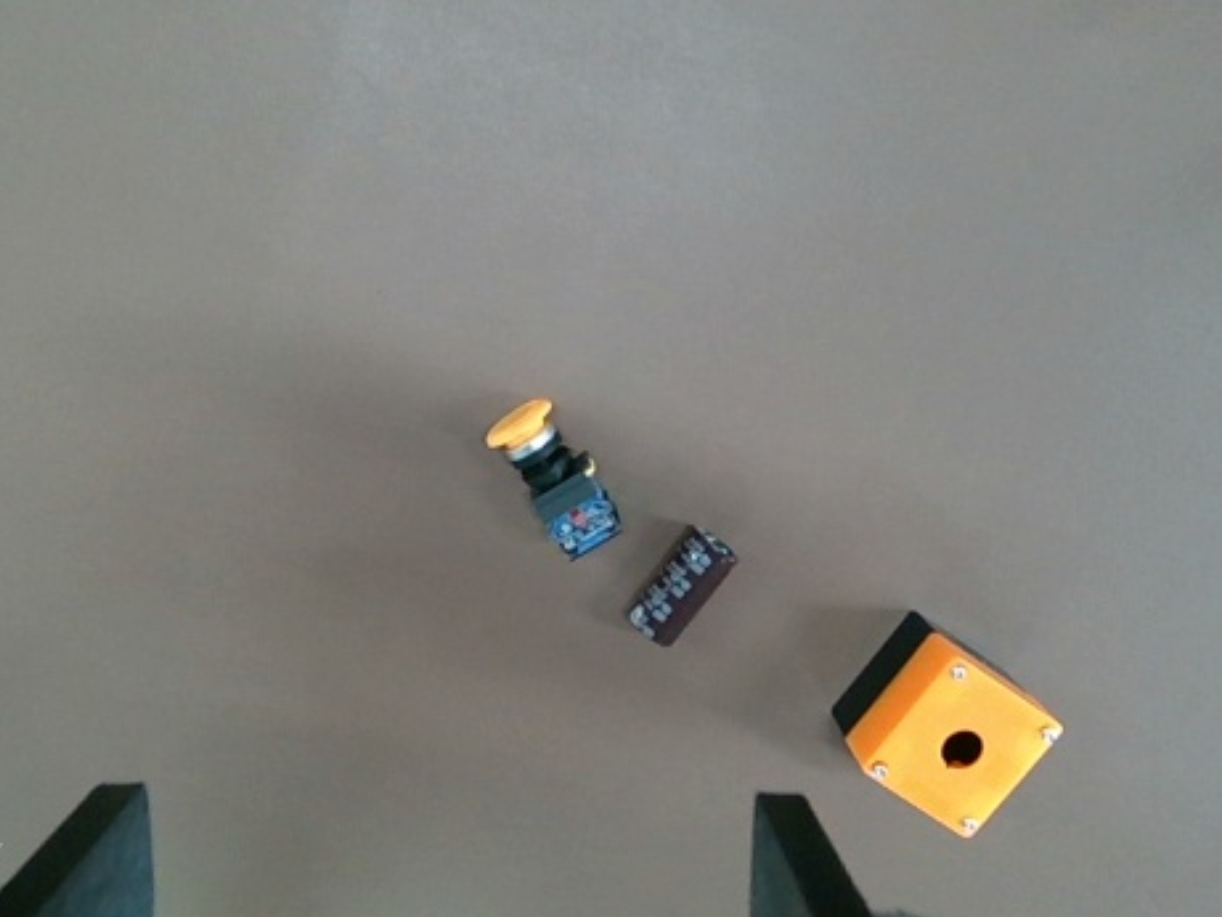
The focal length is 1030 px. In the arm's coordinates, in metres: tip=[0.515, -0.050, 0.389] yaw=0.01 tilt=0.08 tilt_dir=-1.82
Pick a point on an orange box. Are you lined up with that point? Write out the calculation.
Orange box: pixel (937, 724)
Spot straight below the gripper: (514, 424)
Error right in the picture ≈ 0.211 m
Error up in the picture ≈ -0.149 m
Picture right, in the arm's axes = (cos(yaw), sin(yaw)) = (cos(0.01), sin(0.01)) = (1.000, 0.010)
Picture up, in the arm's axes = (-sin(yaw), cos(yaw)) = (-0.010, 1.000)
Move = error right * picture right + error up * picture up = 0.211 * (1.000, 0.010) + (-0.149) * (-0.010, 1.000) = (0.212, -0.147) m
Target = tip + move = (0.515, -0.050) + (0.212, -0.147) = (0.727, -0.197) m
Length of the move = sqrt(0.212^2 + (-0.147)^2) = 0.258 m
Lined up (within 0.02 m)? 0.258 >= 0.02, so no
